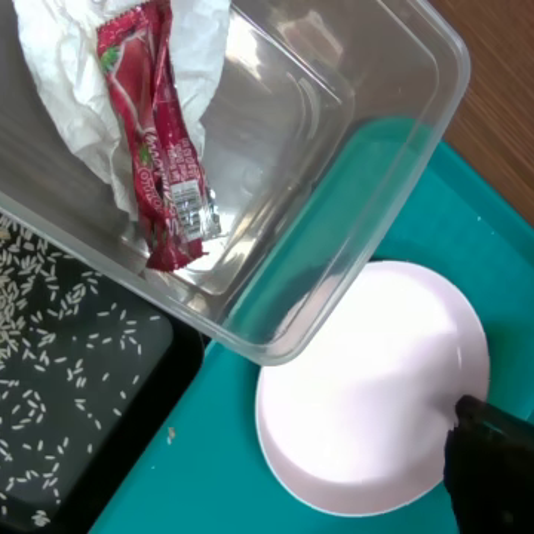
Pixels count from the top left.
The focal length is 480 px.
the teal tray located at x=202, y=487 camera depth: 0.334 meters
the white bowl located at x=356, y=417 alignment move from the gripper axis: right 0.103 meters; down 0.187 meters
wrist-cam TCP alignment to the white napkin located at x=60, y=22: left 0.079 meters; up 0.077 meters
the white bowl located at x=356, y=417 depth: 0.360 meters
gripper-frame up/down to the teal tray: down 0.211 meters
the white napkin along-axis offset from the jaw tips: 0.196 meters
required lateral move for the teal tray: left
